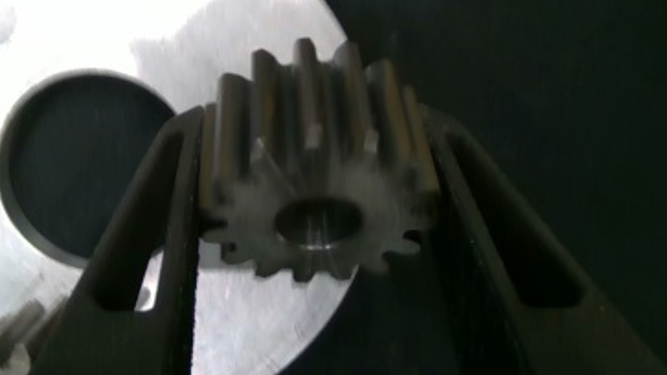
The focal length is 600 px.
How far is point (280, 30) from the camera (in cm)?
14.1
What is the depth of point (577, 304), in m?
0.075
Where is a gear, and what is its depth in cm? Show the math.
Position in the image: (320, 184)
Edge pixels: (203, 159), (430, 159)
Apparent size = 430 − 203 = 227 px
Actual size ≈ 3.7 cm
Depth = focal length × actual size ÷ apparent size = 600 × 3.7 ÷ 227 = 9.8 cm
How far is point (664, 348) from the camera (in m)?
0.155
